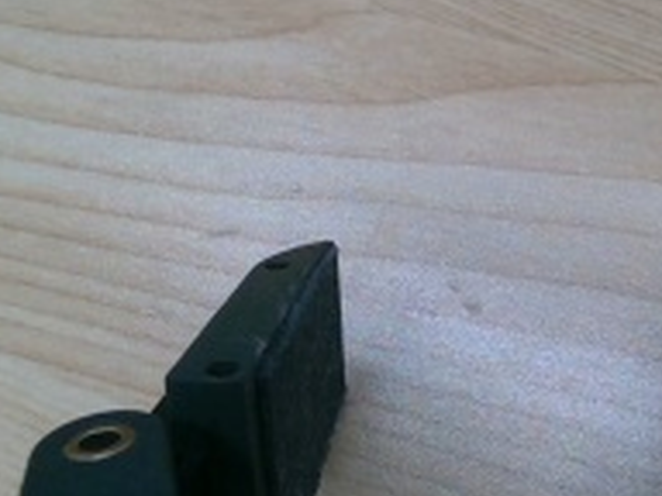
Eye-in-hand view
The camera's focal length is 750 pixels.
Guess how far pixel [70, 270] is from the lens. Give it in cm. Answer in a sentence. Along the camera's viewing axis, pixel [70, 270] is 13.0 cm out.
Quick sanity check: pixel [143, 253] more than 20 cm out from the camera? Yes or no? no
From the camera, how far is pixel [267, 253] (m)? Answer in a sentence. Pixel [267, 253] sits 0.126 m from the camera.
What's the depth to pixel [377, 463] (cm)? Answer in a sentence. Pixel [377, 463] sits 10.6 cm from the camera.
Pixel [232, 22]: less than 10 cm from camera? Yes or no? no
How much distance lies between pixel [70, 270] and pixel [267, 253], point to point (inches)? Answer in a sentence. In the real scene, pixel [70, 270] and pixel [267, 253] are separated by 1.2 in, point to point.
